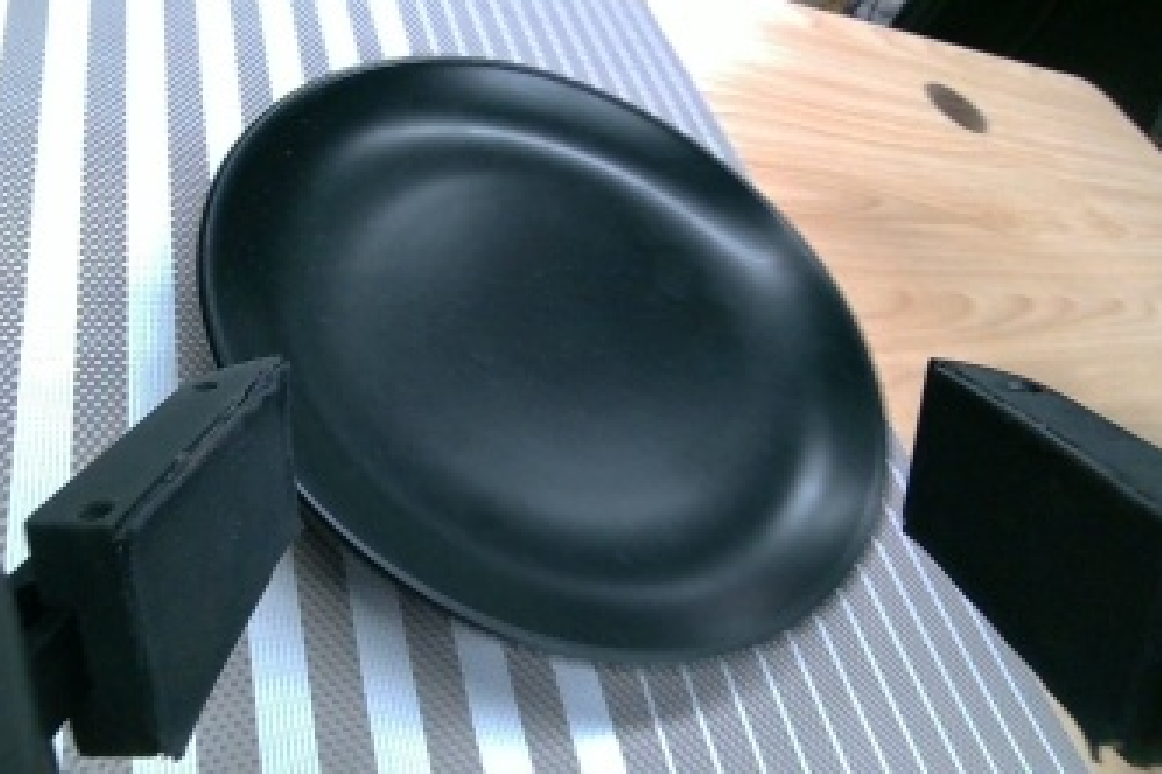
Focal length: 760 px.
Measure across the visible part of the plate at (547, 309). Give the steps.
Real size ~ 19.9 cm
Edge pixels: (218, 173), (862, 541)
Apparent size = sqrt((862 - 218)**2 + (541 - 173)**2) = 742 px
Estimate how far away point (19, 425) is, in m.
0.170
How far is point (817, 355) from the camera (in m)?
0.263
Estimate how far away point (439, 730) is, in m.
0.166
